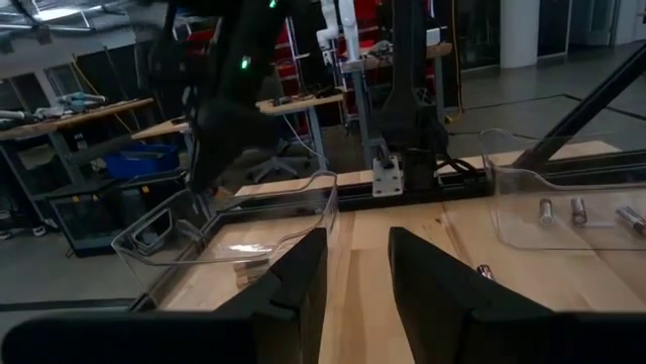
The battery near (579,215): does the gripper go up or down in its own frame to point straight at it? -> Down
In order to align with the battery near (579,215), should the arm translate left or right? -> Right
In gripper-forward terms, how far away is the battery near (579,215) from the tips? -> Around 28.2 centimeters
